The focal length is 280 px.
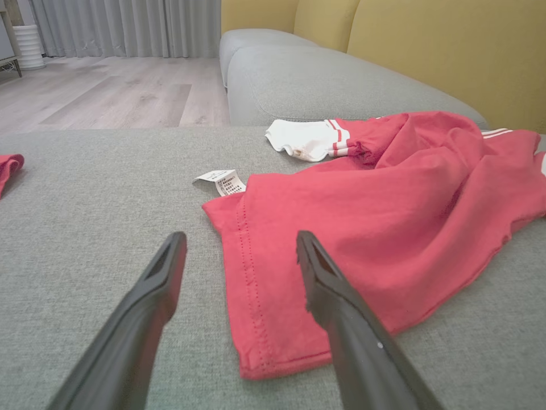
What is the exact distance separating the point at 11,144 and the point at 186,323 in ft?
1.112

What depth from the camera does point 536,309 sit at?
170 millimetres

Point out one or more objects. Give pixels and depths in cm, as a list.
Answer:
- hem (244,305): 14.1 cm

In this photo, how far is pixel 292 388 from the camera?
123mm

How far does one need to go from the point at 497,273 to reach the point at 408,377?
0.174 meters

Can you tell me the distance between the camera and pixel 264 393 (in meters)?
0.120

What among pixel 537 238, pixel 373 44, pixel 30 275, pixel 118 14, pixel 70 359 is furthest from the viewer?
pixel 118 14

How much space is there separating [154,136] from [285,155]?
17.1cm

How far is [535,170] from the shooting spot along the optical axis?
0.272 meters

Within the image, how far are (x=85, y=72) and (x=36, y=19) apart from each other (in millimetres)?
1267

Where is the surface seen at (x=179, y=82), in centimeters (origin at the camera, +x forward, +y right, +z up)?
(217.7, -74.2, 97.7)

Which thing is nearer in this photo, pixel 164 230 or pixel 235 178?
pixel 164 230

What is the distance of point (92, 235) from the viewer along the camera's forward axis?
7.01 inches

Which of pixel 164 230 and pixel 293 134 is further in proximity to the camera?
pixel 293 134

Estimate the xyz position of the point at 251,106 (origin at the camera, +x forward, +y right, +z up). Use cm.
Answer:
(66.9, -5.1, 23.2)

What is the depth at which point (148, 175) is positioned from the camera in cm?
24.6

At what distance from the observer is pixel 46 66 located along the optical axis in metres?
2.448

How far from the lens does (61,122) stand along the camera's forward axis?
51.70 inches
